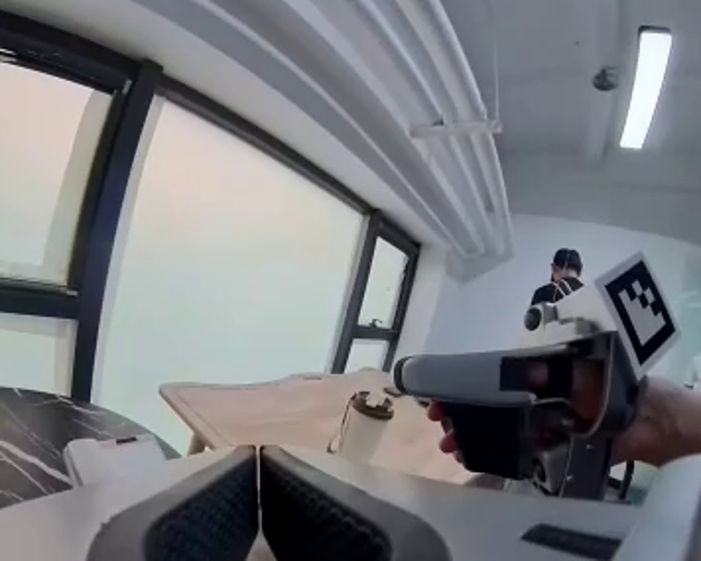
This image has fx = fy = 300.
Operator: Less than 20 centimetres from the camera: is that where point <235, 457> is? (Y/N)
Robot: Y.
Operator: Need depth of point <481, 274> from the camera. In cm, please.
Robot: The camera is 331.7 centimetres from point <481, 274>.
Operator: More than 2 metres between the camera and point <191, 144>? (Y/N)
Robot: N.
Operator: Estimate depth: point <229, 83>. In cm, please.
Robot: Point <229, 83> sits about 91.9 centimetres away.
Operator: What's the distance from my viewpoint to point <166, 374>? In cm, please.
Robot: It's about 107.3 centimetres away.
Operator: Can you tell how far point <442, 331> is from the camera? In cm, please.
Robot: It's roughly 296.2 centimetres from the lens.
